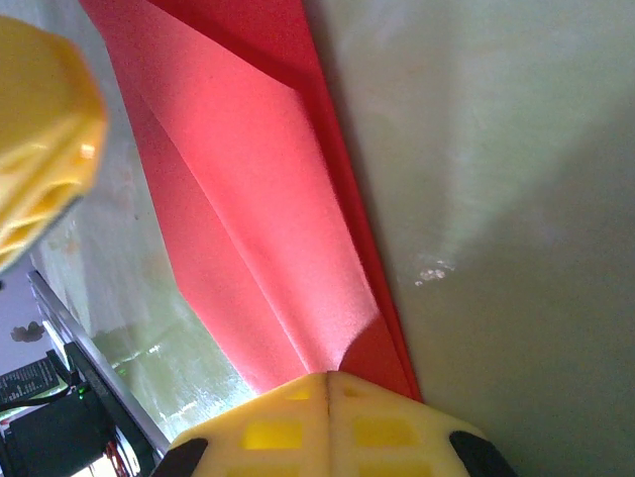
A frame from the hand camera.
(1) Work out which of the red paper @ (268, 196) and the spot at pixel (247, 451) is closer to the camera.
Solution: the spot at pixel (247, 451)
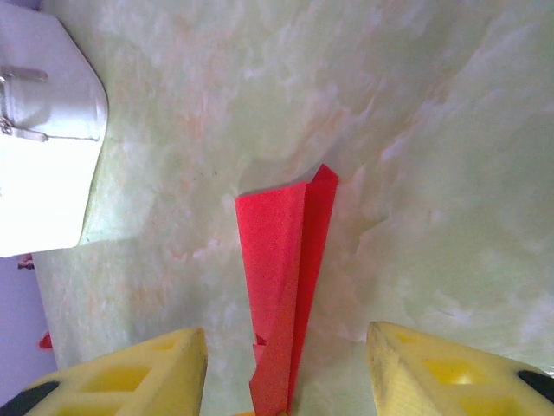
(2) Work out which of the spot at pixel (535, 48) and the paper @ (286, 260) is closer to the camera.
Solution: the spot at pixel (535, 48)
